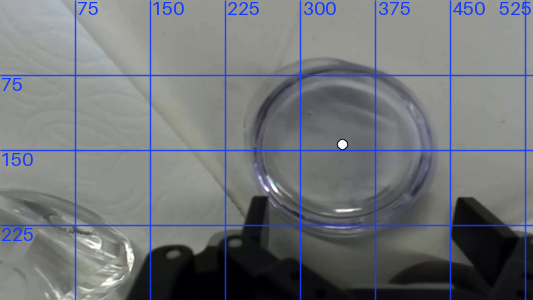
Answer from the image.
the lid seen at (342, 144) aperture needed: 3 in
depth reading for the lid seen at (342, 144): 6 in
